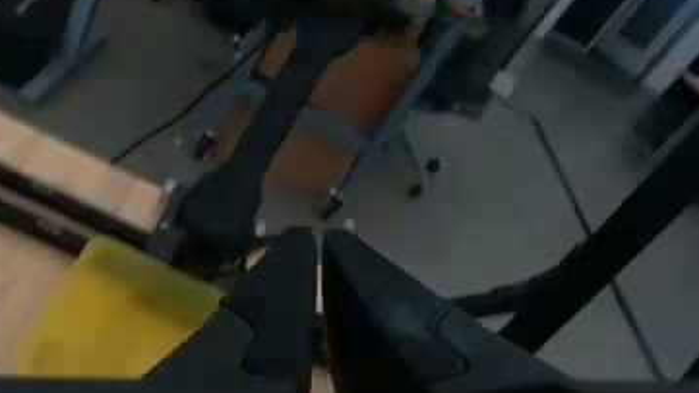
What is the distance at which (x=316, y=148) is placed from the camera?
2491 mm

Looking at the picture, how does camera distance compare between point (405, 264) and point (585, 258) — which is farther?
point (405, 264)

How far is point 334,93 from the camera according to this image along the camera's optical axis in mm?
2336

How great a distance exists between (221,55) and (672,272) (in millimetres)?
3062

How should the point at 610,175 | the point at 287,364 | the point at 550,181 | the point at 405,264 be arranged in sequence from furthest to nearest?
the point at 610,175, the point at 550,181, the point at 405,264, the point at 287,364

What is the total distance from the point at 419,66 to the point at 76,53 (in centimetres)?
137.0

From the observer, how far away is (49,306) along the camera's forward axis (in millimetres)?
636

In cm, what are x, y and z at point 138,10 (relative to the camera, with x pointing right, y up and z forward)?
(-115.1, 101.3, 325.1)

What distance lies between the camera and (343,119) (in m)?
2.397

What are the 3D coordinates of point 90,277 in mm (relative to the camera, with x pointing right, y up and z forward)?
(-296, -93, 689)

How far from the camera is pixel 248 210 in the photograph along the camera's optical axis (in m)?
0.694

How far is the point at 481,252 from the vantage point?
3.081 m

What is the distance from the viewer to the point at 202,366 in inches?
2.42

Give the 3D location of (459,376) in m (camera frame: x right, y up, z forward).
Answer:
(0.010, -0.017, 0.063)

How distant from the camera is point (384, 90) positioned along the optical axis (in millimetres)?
2331

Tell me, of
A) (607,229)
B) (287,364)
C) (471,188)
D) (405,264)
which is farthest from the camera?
(471,188)

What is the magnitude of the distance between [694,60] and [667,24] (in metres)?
0.403

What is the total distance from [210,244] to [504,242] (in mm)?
2725

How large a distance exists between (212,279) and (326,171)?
6.018 ft

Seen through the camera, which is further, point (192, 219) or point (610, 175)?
point (610, 175)

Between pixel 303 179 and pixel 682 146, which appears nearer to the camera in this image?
pixel 682 146

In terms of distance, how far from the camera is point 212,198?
0.690 metres

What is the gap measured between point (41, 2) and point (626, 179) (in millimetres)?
4498
